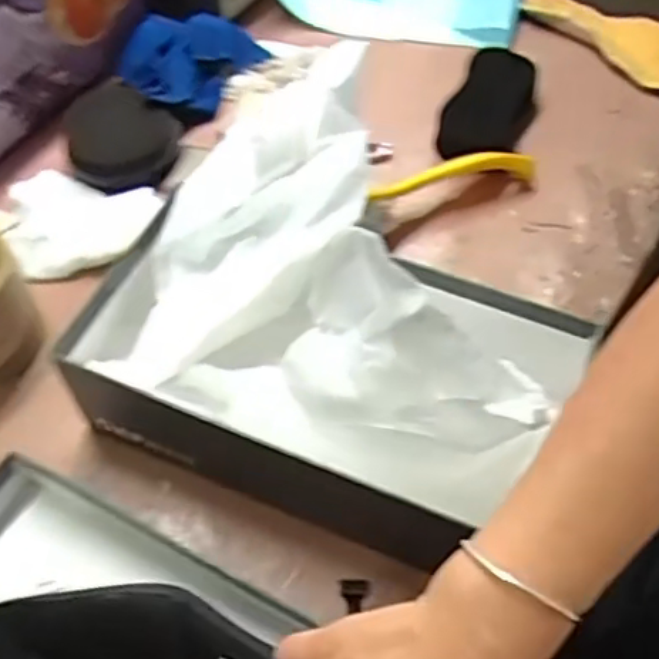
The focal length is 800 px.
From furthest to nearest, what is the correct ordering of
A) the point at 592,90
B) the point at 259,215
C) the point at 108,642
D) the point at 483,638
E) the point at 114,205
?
the point at 592,90 → the point at 114,205 → the point at 259,215 → the point at 108,642 → the point at 483,638

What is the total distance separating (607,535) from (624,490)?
0.79 inches

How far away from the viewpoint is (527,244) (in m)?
0.628

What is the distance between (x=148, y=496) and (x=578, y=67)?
1.751ft

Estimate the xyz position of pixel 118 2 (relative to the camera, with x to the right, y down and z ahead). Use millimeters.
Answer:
(-184, -285, 710)

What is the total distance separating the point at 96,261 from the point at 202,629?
303mm

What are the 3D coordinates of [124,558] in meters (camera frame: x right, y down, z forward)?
(-0.126, 0.142, 0.490)

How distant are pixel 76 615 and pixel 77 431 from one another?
16.4 cm

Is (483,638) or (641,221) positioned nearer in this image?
(483,638)

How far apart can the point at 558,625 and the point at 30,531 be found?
0.326m

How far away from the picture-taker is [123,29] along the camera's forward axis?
78.9 cm

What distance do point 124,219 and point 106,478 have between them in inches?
8.32

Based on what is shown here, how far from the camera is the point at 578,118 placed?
0.716 m

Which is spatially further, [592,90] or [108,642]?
[592,90]

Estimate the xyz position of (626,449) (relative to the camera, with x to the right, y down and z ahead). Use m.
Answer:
(0.123, 0.050, 0.328)

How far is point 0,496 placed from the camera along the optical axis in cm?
49.1

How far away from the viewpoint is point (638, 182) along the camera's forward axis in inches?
26.14

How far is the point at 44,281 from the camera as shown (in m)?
0.604

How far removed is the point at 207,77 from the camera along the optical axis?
698 mm

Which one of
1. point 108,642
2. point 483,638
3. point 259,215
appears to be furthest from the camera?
point 259,215

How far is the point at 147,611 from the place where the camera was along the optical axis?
40.2 cm

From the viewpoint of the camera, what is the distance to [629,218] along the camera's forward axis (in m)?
0.637

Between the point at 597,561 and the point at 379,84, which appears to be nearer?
the point at 597,561
